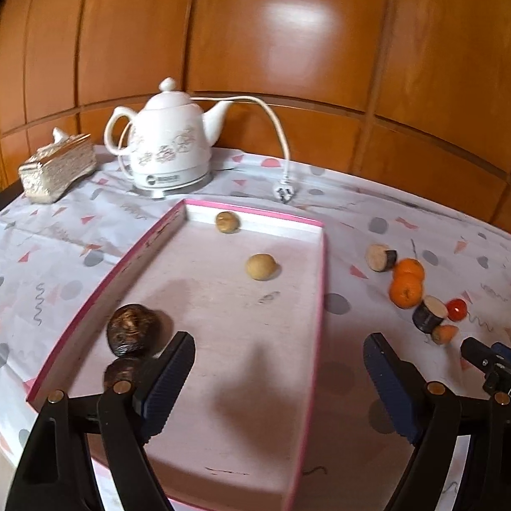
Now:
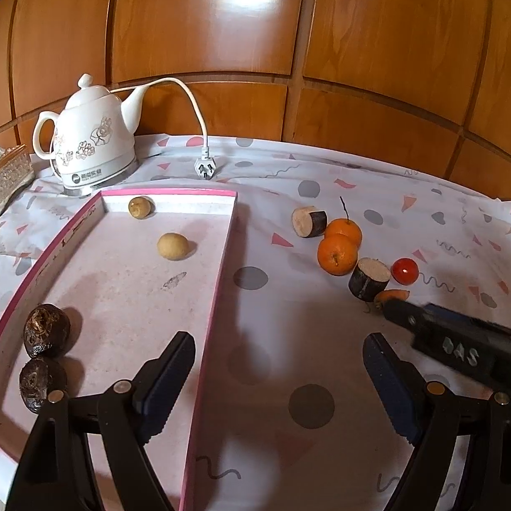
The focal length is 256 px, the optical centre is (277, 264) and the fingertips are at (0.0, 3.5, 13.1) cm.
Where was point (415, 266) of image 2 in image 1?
[465, 306]
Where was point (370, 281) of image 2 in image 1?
[432, 317]
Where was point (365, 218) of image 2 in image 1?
[423, 258]
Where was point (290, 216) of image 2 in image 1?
[364, 250]
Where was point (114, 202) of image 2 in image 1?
[198, 212]
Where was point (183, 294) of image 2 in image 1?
[279, 312]
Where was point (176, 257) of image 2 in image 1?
[264, 276]
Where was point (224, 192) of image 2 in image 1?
[311, 221]
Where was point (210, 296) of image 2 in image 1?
[305, 316]
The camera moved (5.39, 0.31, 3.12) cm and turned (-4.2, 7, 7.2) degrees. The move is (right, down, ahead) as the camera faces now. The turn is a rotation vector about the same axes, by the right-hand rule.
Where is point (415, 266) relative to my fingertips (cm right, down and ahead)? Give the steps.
In image 1: (465, 306)
Lens distortion: too large to triangulate
Depth by eye: about 24.4 cm
Right of the camera: about 14.6 cm
Down from the camera: about 0.2 cm
Offset = (right, down, depth) - fingertips = (14.6, 0.2, 24.4) - (0.0, 3.5, 13.1) = (14.6, -3.3, 11.3) cm
Would closing now pinch that exact spot? no
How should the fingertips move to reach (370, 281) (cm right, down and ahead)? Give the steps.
In image 1: (432, 317)
Lens distortion: too large to triangulate
Depth by eye: about 21.2 cm
Right of the camera: about 8.1 cm
Down from the camera: about 1.5 cm
Offset = (right, down, depth) - fingertips = (8.1, 1.5, 21.2) - (0.0, 3.5, 13.1) = (8.1, -2.0, 8.1) cm
Would closing now pinch that exact spot? no
